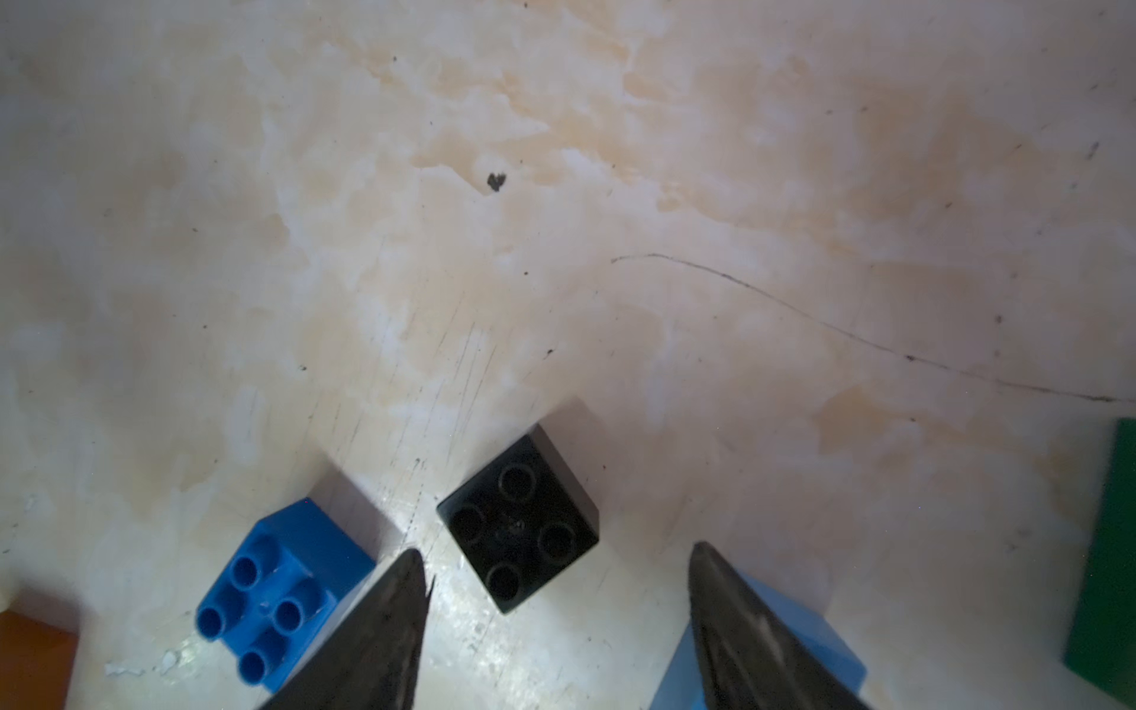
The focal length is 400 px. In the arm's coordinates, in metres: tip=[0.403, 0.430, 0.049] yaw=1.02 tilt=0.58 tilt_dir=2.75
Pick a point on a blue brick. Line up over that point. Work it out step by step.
Blue brick: pixel (297, 565)
Going straight down, the gripper lands at: (559, 564)
Offset right in the image ≈ -0.071 m
Offset up in the image ≈ -0.005 m
Image right, in the arm's axes = (cos(yaw), sin(yaw)) = (cos(1.02), sin(1.02)) = (0.523, 0.852)
Image up, in the arm's axes = (-sin(yaw), cos(yaw)) = (-0.852, 0.523)
Move = offset right * image right + offset up * image up = -0.071 * (0.523, 0.852) + (-0.005) * (-0.852, 0.523) = (-0.033, -0.063) m
Goal = tip + move = (0.403, 0.430) + (-0.033, -0.063) = (0.370, 0.367) m
Length of the move = sqrt((-0.033)^2 + (-0.063)^2) = 0.071 m
Already lined up (within 0.02 m)? 0.071 >= 0.02, so no
